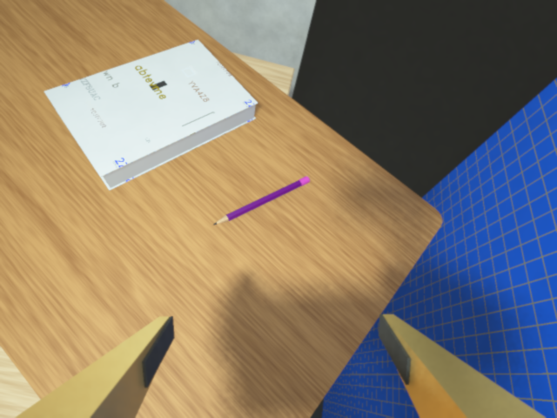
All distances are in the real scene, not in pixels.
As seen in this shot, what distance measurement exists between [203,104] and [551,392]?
51.4 cm

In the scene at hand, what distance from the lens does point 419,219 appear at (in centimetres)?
39.3

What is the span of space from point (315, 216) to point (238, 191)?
9.5cm

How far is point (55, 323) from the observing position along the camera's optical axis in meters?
0.281

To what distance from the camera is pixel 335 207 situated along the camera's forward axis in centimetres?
38.2

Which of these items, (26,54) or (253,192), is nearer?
(253,192)

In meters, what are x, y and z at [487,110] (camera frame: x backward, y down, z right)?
(-1.941, -0.606, 1.285)

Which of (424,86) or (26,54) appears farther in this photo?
(424,86)

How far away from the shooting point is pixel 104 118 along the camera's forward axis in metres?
0.355

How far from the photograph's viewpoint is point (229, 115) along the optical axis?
15.18 inches

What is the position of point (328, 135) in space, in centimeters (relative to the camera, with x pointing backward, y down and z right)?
(-43.4, -10.1, 6.9)

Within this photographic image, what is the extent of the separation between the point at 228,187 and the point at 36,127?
23.5cm

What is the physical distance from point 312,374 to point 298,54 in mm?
804

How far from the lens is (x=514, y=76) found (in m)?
2.154

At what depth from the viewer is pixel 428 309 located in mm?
608

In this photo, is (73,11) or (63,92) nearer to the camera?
(63,92)

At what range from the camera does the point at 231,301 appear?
313 mm

